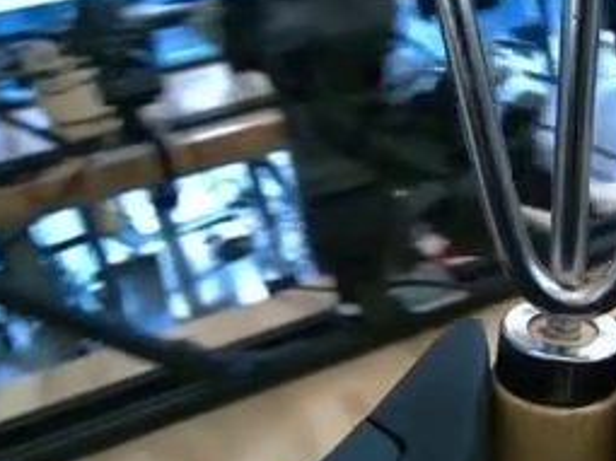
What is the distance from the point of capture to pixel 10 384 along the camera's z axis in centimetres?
82.8

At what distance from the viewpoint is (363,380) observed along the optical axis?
68.0cm

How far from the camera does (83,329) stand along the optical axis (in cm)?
65.8

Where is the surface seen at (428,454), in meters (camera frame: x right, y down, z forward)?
(0.011, 0.020, 0.068)

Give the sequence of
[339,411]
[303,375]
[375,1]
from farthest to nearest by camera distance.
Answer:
[303,375] > [339,411] > [375,1]

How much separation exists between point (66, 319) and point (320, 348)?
0.20m

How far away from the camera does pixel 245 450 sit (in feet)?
2.08

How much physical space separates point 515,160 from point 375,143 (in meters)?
0.10

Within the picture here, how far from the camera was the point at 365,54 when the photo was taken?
516 millimetres

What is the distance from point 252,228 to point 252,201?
14.7 centimetres

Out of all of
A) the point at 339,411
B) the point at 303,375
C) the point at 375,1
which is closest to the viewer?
the point at 375,1

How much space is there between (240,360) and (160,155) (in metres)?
1.00

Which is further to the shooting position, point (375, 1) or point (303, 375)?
point (303, 375)

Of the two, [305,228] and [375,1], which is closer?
[375,1]

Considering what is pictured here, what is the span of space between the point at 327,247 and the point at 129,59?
1023 millimetres

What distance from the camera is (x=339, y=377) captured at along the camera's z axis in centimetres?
69.1

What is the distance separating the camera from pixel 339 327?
0.73 metres

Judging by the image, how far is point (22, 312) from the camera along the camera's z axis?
644 millimetres

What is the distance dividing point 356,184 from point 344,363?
16.4 cm

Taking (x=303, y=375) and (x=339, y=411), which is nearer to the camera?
(x=339, y=411)

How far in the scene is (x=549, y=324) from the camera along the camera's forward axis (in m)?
0.09

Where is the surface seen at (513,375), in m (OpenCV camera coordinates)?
(0.024, 0.017, 0.088)

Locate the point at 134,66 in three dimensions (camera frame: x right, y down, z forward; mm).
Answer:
(-313, -309, 1582)
